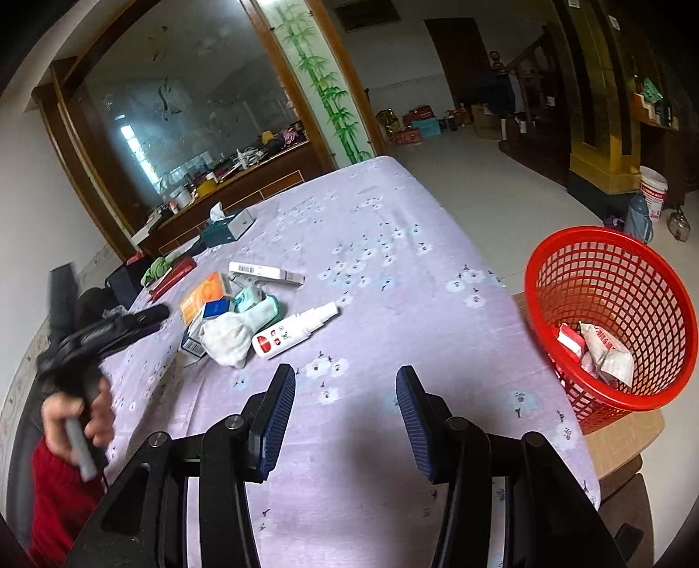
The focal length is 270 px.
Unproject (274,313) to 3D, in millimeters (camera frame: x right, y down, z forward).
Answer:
(-86, 14, 321)

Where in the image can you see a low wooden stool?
(624, 432)

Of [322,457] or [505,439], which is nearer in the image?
[505,439]

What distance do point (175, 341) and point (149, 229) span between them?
1.195 metres

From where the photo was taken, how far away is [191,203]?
1132mm

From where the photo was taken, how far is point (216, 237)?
25.61 inches

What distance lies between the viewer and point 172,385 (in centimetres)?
32.2

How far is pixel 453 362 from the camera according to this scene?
198 millimetres

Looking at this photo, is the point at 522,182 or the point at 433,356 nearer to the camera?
the point at 433,356

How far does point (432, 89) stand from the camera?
323.6 centimetres

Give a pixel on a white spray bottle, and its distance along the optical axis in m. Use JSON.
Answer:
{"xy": [297, 329], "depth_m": 0.275}

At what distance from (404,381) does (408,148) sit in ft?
12.949

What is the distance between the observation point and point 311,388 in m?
0.240

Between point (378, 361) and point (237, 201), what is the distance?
46.66 inches

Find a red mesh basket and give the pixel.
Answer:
[612, 279]

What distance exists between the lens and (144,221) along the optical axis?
1.311m

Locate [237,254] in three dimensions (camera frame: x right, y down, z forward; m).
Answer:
(-0.242, -0.107, 0.567)

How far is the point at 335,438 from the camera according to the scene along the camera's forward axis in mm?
194

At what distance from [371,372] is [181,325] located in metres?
0.393

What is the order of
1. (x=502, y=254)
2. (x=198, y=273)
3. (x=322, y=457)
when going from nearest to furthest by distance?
(x=322, y=457) < (x=198, y=273) < (x=502, y=254)
